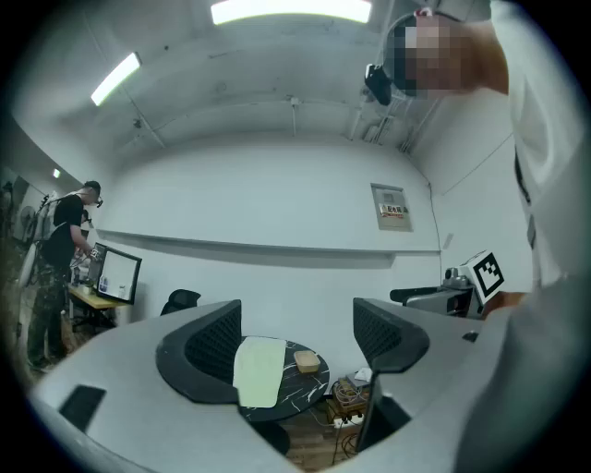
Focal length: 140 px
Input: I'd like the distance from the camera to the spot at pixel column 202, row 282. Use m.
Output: approx. 1.19 meters
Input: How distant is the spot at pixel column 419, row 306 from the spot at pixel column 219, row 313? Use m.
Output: approx. 0.32 meters
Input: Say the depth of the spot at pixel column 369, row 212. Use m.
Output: approx. 1.24 meters
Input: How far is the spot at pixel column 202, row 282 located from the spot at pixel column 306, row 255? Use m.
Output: approx. 1.06 meters
